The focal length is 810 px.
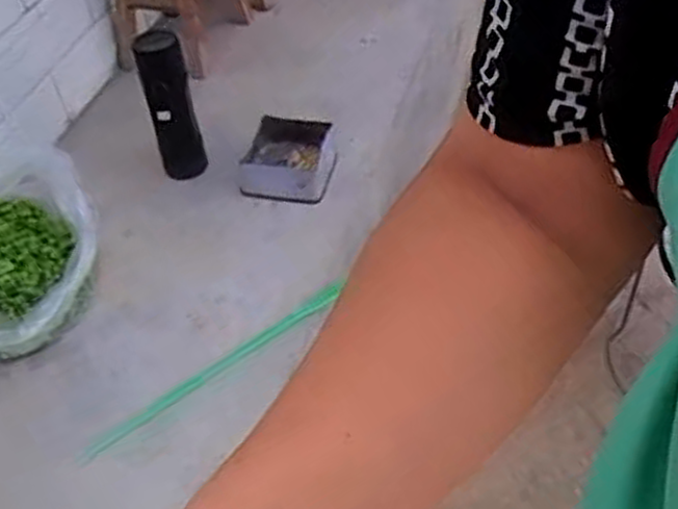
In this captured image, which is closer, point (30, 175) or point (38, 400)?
point (38, 400)

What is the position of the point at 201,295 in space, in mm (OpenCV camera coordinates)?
(-173, 51, 1013)

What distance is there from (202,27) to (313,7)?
0.730 ft

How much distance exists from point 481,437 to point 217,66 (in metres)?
1.147

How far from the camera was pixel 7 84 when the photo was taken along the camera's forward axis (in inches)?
45.59

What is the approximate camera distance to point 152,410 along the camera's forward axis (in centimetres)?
90.2

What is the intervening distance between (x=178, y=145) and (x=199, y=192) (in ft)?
0.251

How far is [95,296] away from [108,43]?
567 mm

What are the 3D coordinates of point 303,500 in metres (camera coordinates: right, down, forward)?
(-0.012, 0.085, 0.279)

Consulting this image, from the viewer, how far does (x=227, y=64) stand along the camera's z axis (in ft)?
4.495

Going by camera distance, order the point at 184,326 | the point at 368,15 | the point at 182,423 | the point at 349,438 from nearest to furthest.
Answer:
the point at 349,438, the point at 182,423, the point at 184,326, the point at 368,15

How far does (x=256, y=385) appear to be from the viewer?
91.3 cm

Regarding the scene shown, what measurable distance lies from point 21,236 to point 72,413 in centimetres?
26.4

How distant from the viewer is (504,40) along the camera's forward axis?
26.5 cm

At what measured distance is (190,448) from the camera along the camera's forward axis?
2.854ft

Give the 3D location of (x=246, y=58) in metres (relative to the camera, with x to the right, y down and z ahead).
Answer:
(-0.158, -0.335, 1.395)

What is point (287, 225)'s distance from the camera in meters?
1.104

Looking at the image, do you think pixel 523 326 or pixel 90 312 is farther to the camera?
pixel 90 312

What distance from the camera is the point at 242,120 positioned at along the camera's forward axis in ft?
4.128

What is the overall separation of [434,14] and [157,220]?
28.08 inches

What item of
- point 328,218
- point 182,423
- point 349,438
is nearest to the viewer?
point 349,438

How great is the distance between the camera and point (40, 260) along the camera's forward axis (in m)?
1.030

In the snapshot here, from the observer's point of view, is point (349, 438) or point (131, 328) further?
point (131, 328)
